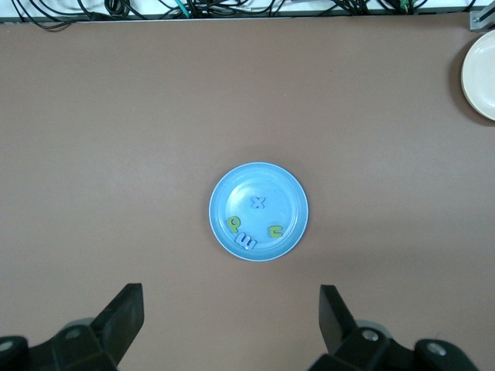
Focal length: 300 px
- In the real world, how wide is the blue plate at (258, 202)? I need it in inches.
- Approx. 7.8 inches.
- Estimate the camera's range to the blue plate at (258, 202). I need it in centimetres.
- Approx. 62.4 centimetres.
